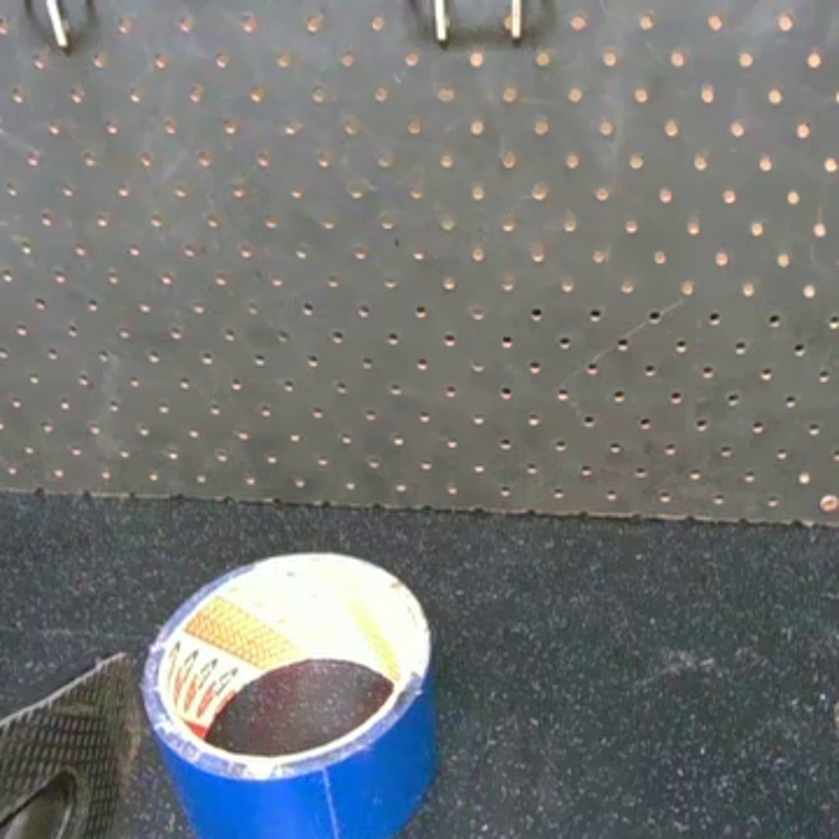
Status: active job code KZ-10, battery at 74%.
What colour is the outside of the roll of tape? Blue
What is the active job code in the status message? The active job code is KZ-10.
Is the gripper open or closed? It can't be told from this photo, because only one textured dark piece is visible at the lower left edge.
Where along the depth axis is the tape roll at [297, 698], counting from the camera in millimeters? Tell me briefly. The tape roll at [297, 698] appears at a camera distance of 286mm.
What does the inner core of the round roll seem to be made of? Cardboard or paper
